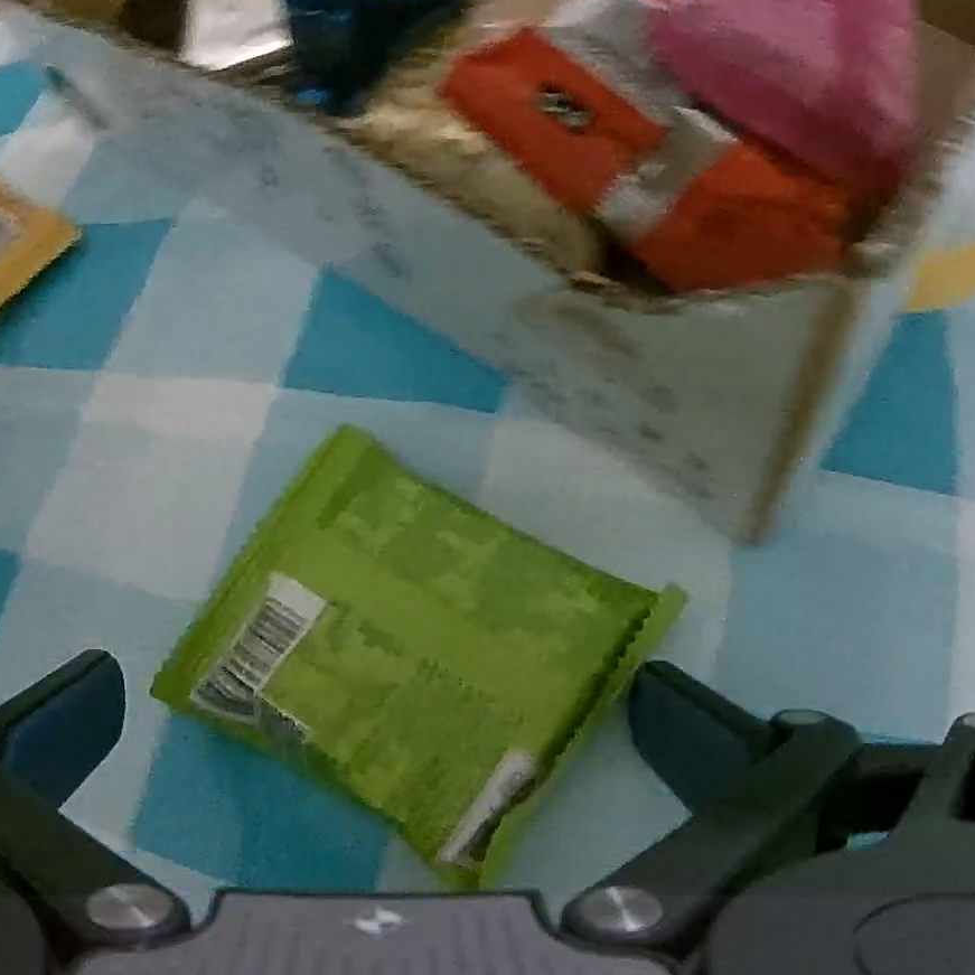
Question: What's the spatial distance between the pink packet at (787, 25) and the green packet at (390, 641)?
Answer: Approx. 14.0 centimeters.

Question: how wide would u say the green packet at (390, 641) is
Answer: Approx. 7.6 centimeters.

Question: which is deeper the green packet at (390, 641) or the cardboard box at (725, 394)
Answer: The green packet.

